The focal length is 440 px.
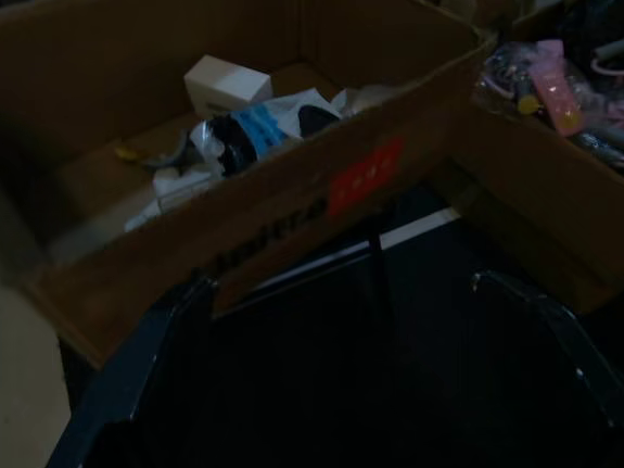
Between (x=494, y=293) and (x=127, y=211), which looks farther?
(x=127, y=211)

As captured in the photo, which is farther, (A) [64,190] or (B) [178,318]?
(A) [64,190]

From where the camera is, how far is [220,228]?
0.320 meters

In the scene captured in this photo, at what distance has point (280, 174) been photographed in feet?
1.048

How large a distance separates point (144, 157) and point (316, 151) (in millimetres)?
290

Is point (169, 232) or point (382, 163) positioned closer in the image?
point (169, 232)

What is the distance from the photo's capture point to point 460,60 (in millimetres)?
378

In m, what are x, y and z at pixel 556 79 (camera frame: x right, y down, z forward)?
(0.383, -0.242, 0.681)

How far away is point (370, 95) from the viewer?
541 mm

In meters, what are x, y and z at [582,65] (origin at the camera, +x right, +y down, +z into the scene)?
(0.489, -0.305, 0.786)

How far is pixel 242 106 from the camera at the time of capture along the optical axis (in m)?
0.524

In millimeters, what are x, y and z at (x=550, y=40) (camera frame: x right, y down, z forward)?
(425, -344, 773)

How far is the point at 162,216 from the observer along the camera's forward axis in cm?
27.5

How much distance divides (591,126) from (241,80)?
55.1cm

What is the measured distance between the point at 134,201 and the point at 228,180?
0.823 ft

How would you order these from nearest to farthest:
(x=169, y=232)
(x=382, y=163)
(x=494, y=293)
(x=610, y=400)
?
1. (x=610, y=400)
2. (x=494, y=293)
3. (x=169, y=232)
4. (x=382, y=163)

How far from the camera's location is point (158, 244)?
0.947 feet

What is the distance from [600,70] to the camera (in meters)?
0.761

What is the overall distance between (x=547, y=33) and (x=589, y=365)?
100.6cm

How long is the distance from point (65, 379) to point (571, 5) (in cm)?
118.9

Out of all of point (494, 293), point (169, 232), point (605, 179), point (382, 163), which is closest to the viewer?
point (494, 293)

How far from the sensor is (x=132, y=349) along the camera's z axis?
3.02 inches
